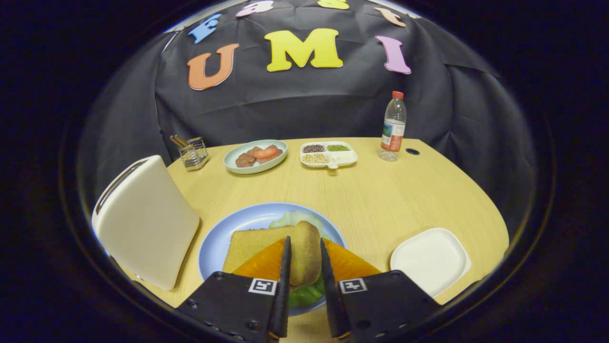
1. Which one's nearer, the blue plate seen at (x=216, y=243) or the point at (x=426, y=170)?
the blue plate seen at (x=216, y=243)
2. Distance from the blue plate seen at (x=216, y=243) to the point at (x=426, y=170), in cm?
approx. 54.2 centimetres
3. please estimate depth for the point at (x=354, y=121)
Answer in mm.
approx. 671 millimetres
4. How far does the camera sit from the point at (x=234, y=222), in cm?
approx. 20.8 centimetres
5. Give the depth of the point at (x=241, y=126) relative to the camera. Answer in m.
approx. 0.649 metres
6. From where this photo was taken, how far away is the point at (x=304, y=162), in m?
approx. 0.405 metres
